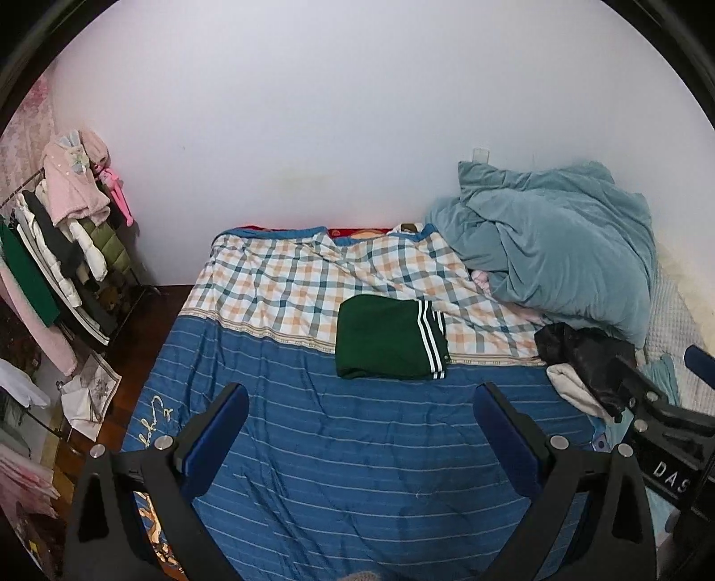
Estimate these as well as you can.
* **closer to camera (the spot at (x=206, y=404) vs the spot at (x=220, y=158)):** The spot at (x=206, y=404).
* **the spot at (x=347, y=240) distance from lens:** 1188 millimeters.
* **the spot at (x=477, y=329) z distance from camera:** 827 millimeters.
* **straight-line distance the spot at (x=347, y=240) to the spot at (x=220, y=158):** 730 millimeters.
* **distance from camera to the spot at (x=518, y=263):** 750 millimeters.
